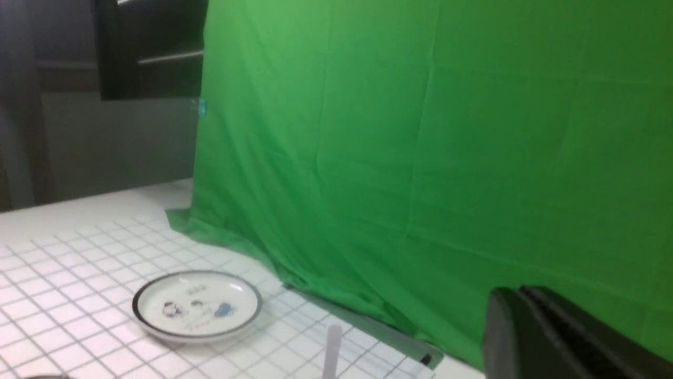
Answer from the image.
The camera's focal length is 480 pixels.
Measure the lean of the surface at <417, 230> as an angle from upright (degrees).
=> 3
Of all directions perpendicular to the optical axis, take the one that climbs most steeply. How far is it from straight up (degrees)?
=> 18
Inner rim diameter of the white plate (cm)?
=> 17.6
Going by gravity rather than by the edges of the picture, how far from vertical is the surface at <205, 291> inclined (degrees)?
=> 87
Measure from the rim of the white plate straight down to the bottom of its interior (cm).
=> 1.6
